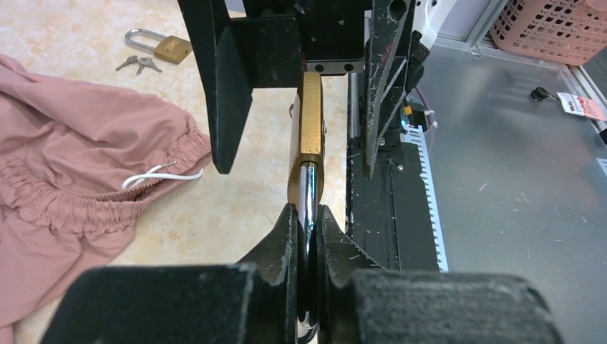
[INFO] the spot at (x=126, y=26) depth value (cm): 57.5
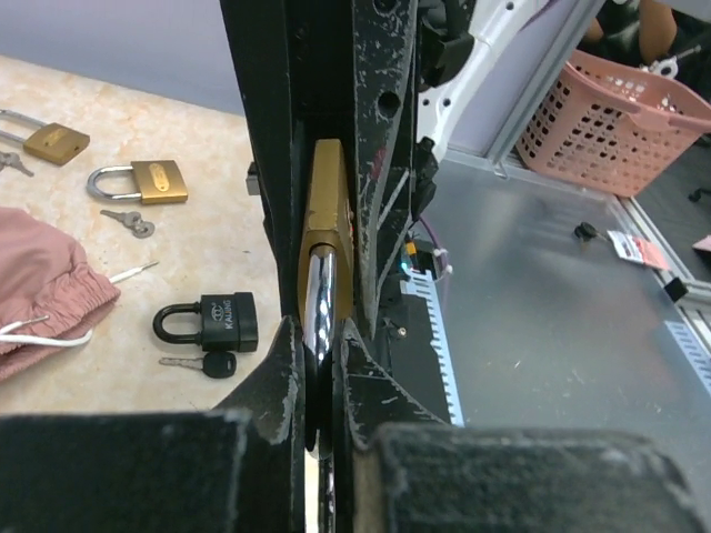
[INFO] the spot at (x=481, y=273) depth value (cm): 61.4
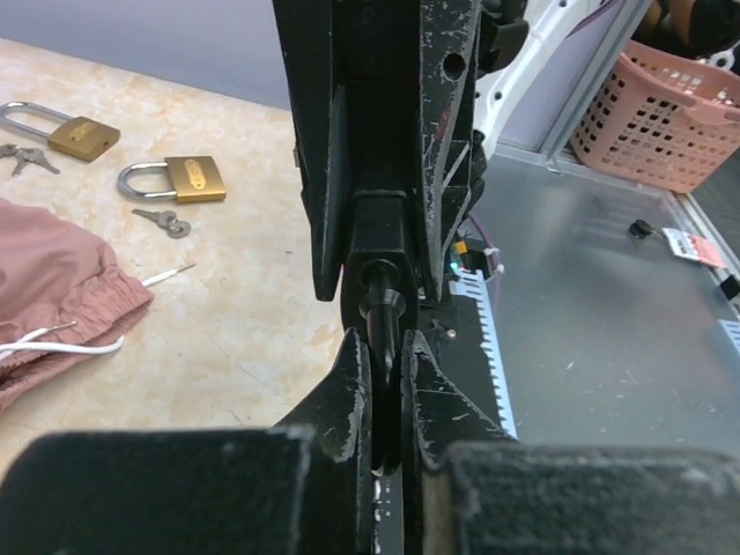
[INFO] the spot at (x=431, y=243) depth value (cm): 16.3
